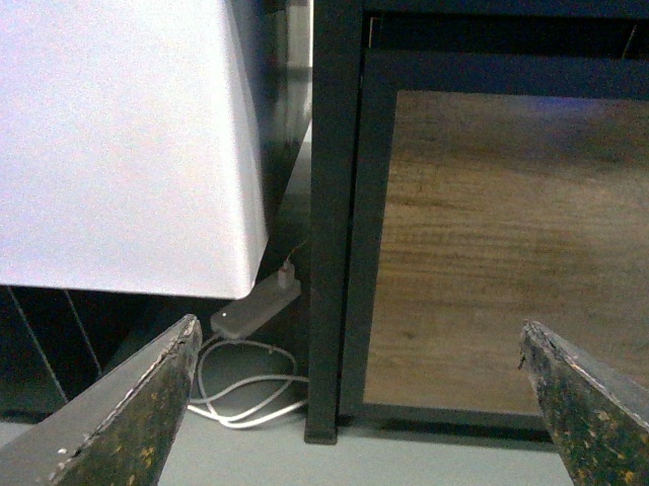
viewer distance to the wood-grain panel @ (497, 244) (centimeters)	42
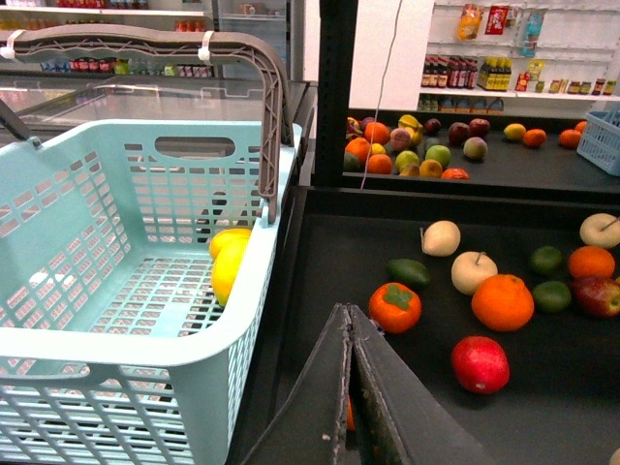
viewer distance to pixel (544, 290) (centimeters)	70
